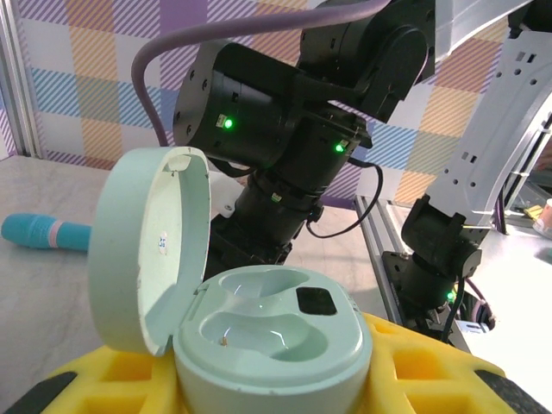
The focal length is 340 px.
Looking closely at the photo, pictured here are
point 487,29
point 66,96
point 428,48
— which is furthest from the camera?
point 66,96

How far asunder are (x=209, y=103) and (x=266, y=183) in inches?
3.38

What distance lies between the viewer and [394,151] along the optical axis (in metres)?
0.703

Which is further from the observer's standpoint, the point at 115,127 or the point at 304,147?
the point at 115,127

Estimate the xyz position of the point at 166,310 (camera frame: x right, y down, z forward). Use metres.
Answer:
(-0.025, 0.024, 0.079)

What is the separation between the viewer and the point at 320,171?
9.38 inches

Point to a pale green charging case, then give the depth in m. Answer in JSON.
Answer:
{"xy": [276, 331], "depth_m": 0.067}

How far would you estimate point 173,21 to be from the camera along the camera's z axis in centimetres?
62.0

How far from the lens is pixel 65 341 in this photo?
34.4 cm

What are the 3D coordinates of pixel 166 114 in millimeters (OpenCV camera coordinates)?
(-219, -196, 705)

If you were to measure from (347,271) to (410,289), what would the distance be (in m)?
0.094

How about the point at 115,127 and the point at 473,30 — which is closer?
the point at 473,30

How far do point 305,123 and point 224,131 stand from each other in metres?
0.062

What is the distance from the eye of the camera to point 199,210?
9.9 centimetres

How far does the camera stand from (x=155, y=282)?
0.257 ft

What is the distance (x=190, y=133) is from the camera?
19.1 centimetres

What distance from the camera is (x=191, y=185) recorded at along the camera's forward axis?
9.5 cm

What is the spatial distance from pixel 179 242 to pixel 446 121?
0.706 metres
